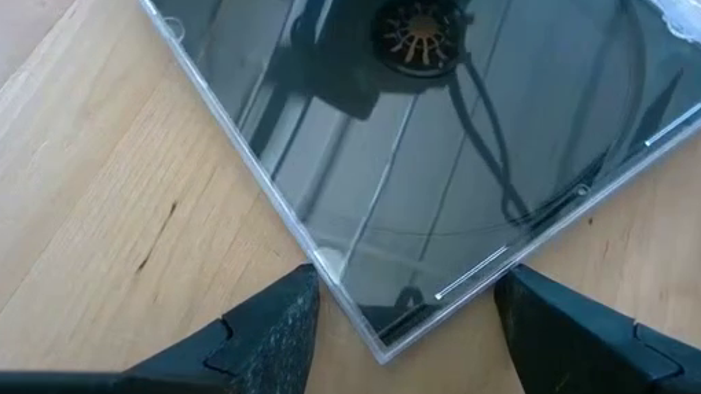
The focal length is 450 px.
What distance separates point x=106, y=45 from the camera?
Approx. 0.138 meters.
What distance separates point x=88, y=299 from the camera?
Approx. 0.106 meters.
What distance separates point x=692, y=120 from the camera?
Approx. 0.115 meters.
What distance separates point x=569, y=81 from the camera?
Approx. 0.118 meters.
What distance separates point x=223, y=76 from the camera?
Approx. 0.123 meters.
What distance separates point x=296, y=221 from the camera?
Approx. 0.108 meters.
